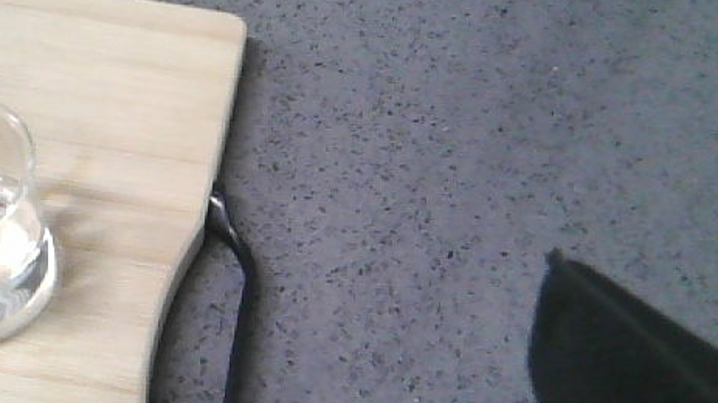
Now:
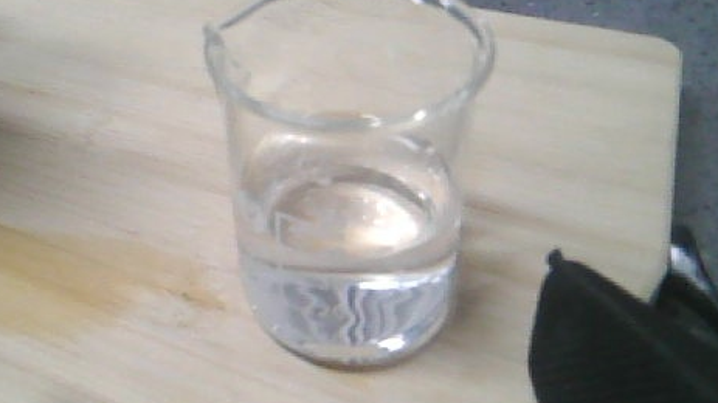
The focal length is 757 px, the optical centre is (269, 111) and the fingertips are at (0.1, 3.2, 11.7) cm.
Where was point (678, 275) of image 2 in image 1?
[214, 219]
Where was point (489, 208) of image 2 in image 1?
[90, 195]
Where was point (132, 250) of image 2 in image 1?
out of view
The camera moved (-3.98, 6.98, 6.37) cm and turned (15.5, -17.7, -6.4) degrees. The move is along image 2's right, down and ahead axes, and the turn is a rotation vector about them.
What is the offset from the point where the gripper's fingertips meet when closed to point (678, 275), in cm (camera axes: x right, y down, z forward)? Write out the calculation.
Match in image 1: (214, 219)
Lens distortion: small
With the camera's turn undone = (214, 219) rotated by (-15.5, 17.7, 6.4) degrees = (432, 455)
Shift in x = 432 − 678 = -246 px
Pixels from centre = 432 − 269 = 163 px
Depth = (focal length × move right − pixels from centre × move ahead) ÷ shift = (757 × (-3.98) − 163 × 6.37) ÷ (-246) = (-3012.86 − 1038.31) ÷ (-246) = -4051.17 ÷ (-246) = 16.5 cm
Right of the camera = (x − centre x) × depth ÷ focal length = (678 − 269) × 16.5 ÷ 757 = 8.9 cm
Down from the camera = (y − centre y) × depth ÷ focal length = (275 − 111) × 16.5 ÷ 757 = 3.6 cm
From the fingertips = (right, down, depth) − fingertips = (8.9, 3.6, 16.5) − (0.1, 3.2, 11.7) = (8.8, 0.4, 4.8) cm
Between the fingers? no
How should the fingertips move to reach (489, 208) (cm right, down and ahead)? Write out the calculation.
Match in image 1: (90, 195)
Lens distortion: small
With the camera's turn undone = (90, 195) rotated by (-15.5, 17.7, 6.4) degrees = (304, 401)
Shift in y = 401 − 208 = 193 px
Pixels from centre = 401 − 111 = 290 px
Depth = (focal length × move down − pixels from centre × move ahead) ÷ shift = (757 × 6.98 − 290 × 6.37) ÷ 193 = (5283.86 − 1847.3) ÷ 193 = 3436.56 ÷ 193 = 17.8 cm
Right of the camera = (x − centre x) × depth ÷ focal length = (489 − 269) × 17.8 ÷ 757 = 5.2 cm
Down from the camera = (y − centre y) × depth ÷ focal length = (208 − 111) × 17.8 ÷ 757 = 2.3 cm
From the fingertips = (right, down, depth) − fingertips = (5.2, 2.3, 17.8) − (0.1, 3.2, 11.7) = (5.1, -0.9, 6.1) cm
Between the fingers? no
